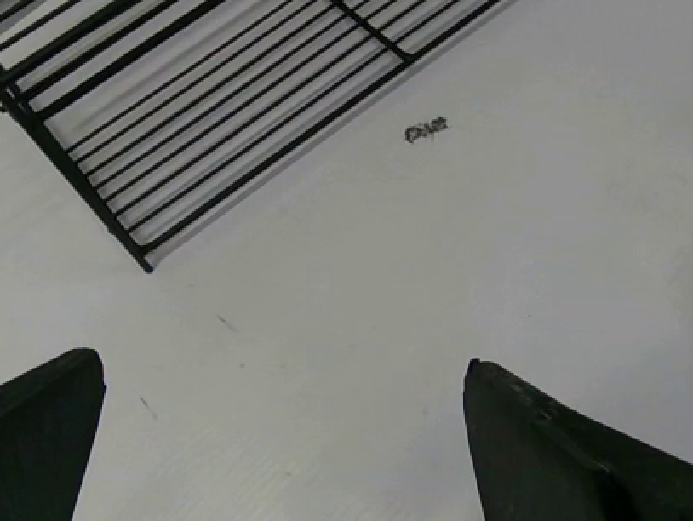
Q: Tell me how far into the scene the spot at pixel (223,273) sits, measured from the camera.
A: Approximately 39.7 cm.
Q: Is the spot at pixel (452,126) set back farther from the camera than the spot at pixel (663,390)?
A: Yes.
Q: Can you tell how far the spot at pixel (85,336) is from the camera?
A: Approximately 38.6 cm.
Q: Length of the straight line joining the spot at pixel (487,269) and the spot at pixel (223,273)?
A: Approximately 15.3 cm.
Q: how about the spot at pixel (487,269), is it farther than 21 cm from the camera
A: Yes.
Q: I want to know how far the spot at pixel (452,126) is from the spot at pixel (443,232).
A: Approximately 7.5 cm.
